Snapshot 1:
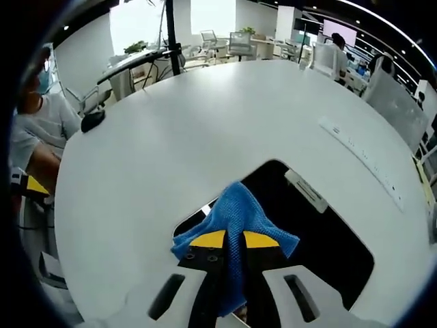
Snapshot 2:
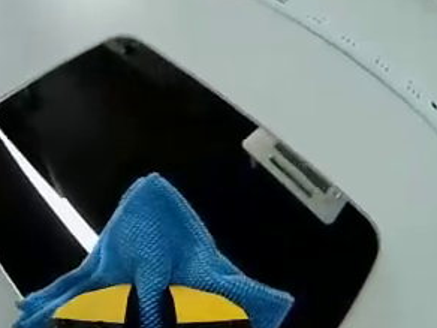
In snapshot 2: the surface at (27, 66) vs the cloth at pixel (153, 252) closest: The cloth at pixel (153, 252).
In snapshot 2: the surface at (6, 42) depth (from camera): 20.1 centimeters.
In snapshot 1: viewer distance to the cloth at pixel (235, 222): 11.4 centimeters.
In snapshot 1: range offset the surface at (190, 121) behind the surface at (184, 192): 8.2 centimeters.
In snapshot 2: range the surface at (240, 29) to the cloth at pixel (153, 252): 21.8 centimeters.
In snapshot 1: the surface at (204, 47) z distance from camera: 280.9 centimeters.
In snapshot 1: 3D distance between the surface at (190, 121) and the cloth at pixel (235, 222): 20.0 centimeters.
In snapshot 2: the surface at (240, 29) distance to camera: 26.5 centimeters.
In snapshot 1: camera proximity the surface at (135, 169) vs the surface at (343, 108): The surface at (135, 169).
